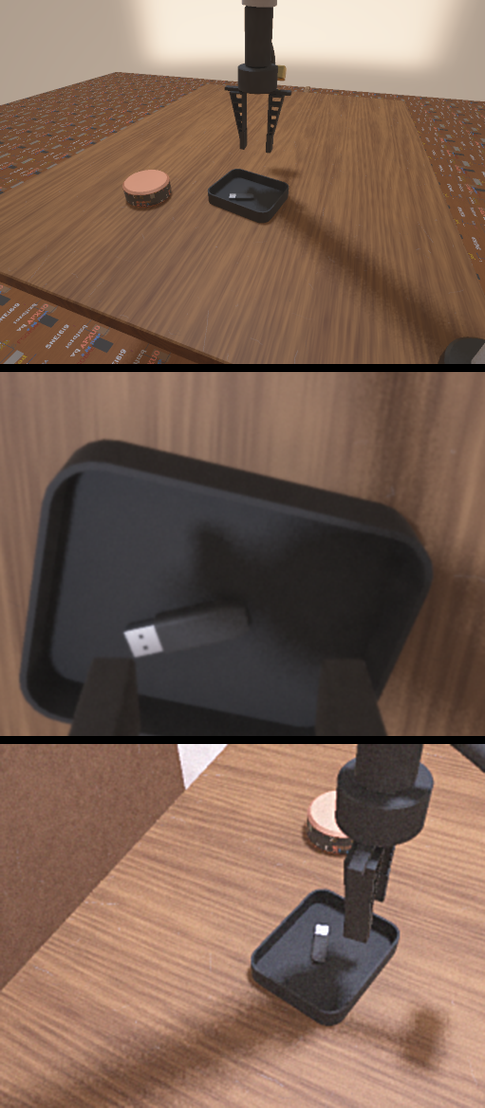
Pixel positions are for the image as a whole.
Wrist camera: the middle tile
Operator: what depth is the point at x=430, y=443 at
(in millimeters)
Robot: 197 millimeters
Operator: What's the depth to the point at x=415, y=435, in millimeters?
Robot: 195 millimeters
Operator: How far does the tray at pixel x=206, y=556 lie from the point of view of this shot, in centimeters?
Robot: 21.2 centimeters
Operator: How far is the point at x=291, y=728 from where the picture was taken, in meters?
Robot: 0.249 meters
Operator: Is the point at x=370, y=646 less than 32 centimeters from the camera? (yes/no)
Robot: yes
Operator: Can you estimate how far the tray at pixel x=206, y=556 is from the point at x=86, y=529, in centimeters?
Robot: 4.4 centimeters
